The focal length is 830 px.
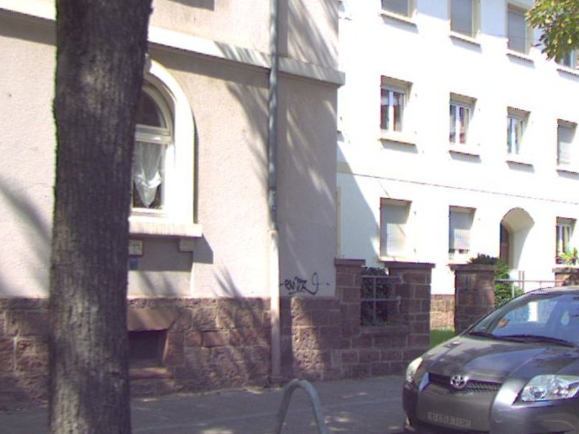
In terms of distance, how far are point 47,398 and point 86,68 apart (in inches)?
196

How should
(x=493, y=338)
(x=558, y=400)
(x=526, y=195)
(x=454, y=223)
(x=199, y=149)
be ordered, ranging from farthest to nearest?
(x=526, y=195)
(x=454, y=223)
(x=199, y=149)
(x=493, y=338)
(x=558, y=400)

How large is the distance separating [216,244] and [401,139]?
12154mm

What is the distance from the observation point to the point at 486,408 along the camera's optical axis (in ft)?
21.7

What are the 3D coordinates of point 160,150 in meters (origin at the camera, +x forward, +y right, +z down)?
(10.03, -1.55, -0.76)

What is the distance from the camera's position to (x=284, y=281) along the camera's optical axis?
10.9 meters

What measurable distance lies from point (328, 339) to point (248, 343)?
1416 millimetres

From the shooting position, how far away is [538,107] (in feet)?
84.3

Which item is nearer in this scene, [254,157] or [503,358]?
[503,358]

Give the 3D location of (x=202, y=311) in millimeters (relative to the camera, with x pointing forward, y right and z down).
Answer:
(9956, -1045, 1103)

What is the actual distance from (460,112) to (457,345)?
16944mm

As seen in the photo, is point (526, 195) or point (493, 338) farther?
point (526, 195)

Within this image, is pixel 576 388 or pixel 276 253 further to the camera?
pixel 276 253

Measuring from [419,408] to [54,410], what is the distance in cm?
360

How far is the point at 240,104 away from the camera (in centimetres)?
1059

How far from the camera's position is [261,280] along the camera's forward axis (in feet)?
35.0

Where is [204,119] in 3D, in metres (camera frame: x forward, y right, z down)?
(10.19, -1.04, -1.13)

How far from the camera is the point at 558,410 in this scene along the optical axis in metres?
6.39

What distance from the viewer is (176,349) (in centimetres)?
969

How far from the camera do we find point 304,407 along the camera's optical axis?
8675mm

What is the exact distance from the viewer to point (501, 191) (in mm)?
24301

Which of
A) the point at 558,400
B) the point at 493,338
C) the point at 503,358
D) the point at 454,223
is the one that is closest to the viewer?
the point at 558,400

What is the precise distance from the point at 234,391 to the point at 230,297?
47.4 inches
